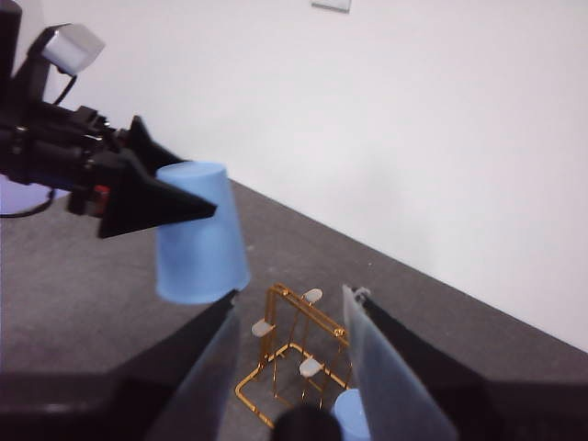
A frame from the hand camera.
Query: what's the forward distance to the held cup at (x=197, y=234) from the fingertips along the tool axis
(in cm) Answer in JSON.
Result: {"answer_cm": 21.5}
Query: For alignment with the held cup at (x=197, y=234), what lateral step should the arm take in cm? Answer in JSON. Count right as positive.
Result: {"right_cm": -8.7}
